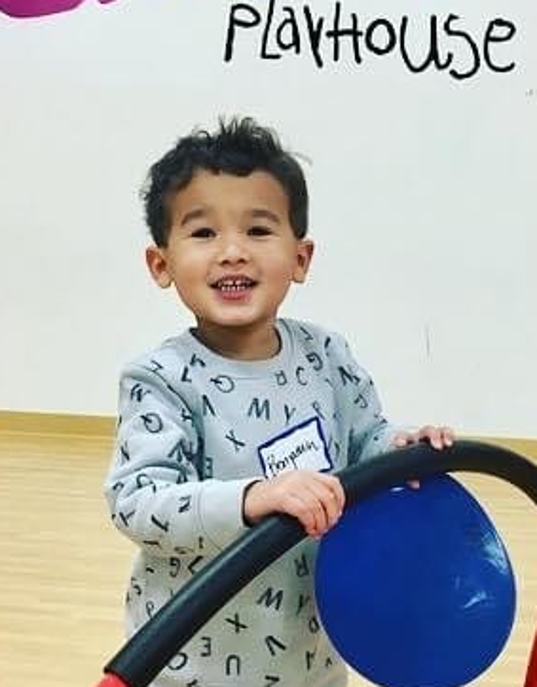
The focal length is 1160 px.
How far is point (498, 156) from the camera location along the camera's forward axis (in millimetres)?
4173

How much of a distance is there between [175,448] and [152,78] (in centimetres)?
344

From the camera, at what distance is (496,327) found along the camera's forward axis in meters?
4.26

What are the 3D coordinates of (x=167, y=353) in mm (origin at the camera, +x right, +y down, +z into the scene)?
(-107, 11, 1247)

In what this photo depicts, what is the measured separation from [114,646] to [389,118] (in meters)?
2.28

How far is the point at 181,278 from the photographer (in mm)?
1256

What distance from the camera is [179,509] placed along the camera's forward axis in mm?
1095

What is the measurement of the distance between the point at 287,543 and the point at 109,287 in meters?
3.66

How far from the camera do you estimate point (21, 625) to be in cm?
283

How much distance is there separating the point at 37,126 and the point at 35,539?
5.92 ft

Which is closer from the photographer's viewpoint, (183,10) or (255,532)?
(255,532)

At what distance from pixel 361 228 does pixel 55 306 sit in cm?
126

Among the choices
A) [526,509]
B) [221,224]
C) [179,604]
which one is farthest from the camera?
[526,509]

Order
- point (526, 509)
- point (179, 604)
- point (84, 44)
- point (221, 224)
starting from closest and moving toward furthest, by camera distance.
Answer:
point (179, 604) < point (221, 224) < point (526, 509) < point (84, 44)

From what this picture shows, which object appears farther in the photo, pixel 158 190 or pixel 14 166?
pixel 14 166

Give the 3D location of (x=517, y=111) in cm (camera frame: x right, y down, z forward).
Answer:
(90, -84, 414)

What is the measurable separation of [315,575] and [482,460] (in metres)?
0.21

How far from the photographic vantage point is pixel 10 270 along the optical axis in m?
4.66

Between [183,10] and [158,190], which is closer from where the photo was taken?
[158,190]

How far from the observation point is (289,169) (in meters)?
1.30

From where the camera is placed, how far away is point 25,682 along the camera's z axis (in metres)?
2.53

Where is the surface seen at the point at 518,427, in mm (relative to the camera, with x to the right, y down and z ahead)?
(935, 315, 4300)

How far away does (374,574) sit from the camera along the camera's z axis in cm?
116
